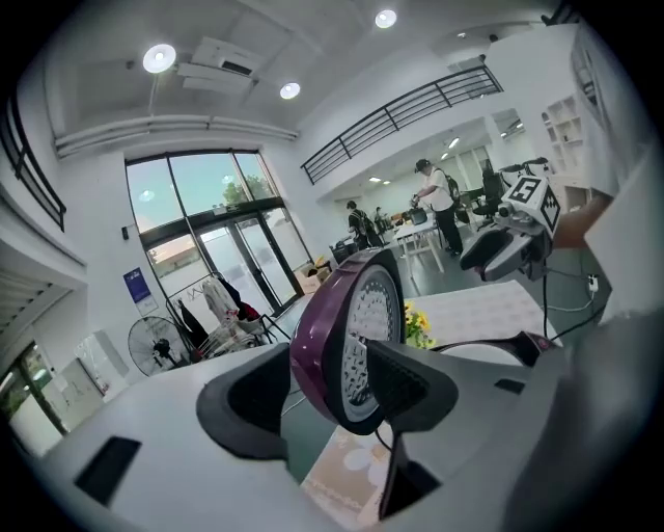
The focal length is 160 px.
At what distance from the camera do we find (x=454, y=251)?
2387 millimetres

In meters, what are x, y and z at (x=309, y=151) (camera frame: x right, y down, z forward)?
(-0.596, -3.845, 4.501)

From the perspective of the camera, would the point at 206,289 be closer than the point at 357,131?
Yes

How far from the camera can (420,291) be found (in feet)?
6.584

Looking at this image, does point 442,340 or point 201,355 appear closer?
point 442,340

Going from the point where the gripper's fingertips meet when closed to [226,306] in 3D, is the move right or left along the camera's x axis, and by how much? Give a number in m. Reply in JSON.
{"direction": "left", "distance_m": 1.570}

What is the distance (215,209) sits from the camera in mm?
2706

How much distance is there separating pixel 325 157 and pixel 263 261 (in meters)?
3.728

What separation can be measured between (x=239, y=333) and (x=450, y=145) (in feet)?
25.344

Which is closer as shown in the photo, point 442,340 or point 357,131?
point 442,340

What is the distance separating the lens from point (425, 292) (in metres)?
1.928

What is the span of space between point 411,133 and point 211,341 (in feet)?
19.909

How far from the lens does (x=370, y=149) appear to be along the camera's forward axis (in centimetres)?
362.1

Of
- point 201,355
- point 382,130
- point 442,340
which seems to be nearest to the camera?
point 442,340

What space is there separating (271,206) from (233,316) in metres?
3.031

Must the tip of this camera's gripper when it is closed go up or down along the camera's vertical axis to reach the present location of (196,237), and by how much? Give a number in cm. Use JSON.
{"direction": "up", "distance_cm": 60.4}

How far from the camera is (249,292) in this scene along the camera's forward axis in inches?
119.85

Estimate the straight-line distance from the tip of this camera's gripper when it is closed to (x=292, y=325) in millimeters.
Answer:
3041

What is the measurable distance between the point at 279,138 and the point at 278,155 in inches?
32.76

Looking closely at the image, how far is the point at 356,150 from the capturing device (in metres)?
3.829

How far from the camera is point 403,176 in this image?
5115 mm

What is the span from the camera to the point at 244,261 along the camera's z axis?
3.101 metres

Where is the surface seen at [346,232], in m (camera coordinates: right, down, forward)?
(0.717, -1.359, 6.036)

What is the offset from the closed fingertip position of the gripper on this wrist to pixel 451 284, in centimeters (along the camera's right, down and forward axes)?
(164.4, 17.8, 165.3)

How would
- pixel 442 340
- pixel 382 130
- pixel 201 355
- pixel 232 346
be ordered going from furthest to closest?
pixel 382 130 > pixel 232 346 > pixel 201 355 > pixel 442 340

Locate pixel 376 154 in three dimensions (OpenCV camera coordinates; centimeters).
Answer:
(131.2, -305.5, 361.9)

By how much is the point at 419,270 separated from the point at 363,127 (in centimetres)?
403.4
